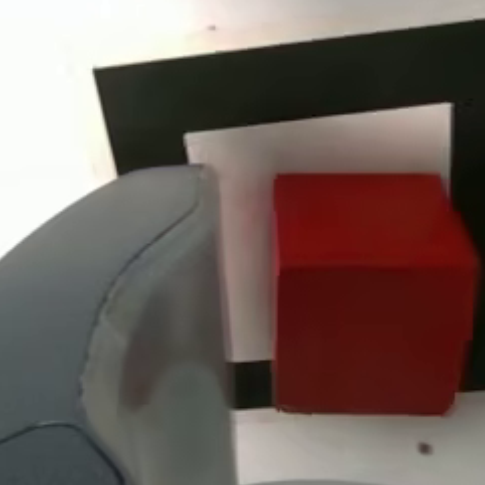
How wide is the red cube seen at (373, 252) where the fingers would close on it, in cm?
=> 3.9 cm
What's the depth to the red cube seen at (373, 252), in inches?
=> 6.2 in
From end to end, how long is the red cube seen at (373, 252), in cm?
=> 5.5 cm
